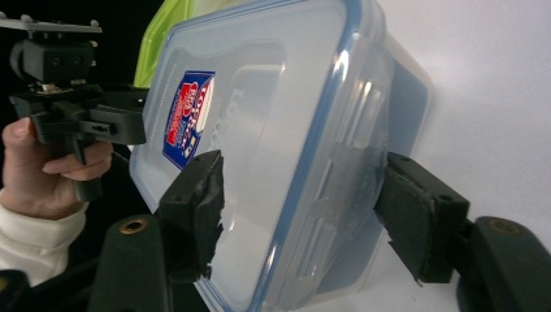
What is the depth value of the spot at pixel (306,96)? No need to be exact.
It's roughly 89 millimetres from the lens.
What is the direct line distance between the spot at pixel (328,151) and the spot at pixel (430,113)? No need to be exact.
Close to 76 millimetres.
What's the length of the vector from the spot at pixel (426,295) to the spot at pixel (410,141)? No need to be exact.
Best guess: 66 millimetres.
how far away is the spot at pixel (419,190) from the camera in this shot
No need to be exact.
The spot at pixel (419,190) sits about 71 millimetres away.
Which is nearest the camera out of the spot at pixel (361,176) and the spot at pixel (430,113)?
Closer: the spot at pixel (361,176)
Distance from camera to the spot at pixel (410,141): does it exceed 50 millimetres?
Yes
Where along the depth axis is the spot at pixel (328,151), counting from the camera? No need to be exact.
I'd say 82 millimetres.
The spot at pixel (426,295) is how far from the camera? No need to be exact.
About 115 millimetres.
